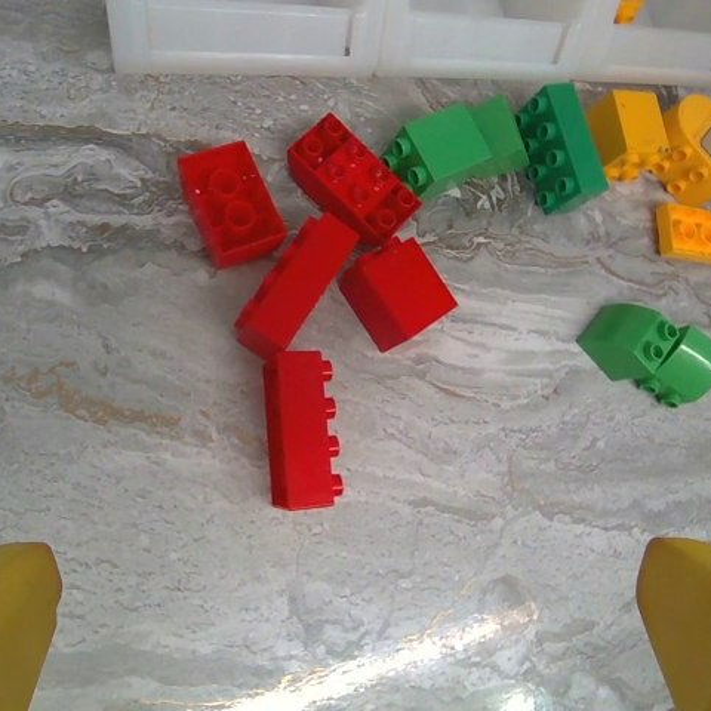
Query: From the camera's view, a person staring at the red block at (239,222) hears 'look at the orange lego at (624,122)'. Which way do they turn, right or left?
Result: right
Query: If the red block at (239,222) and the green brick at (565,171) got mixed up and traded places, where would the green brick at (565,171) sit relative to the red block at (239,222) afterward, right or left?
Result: left
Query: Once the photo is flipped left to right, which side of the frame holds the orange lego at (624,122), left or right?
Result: left
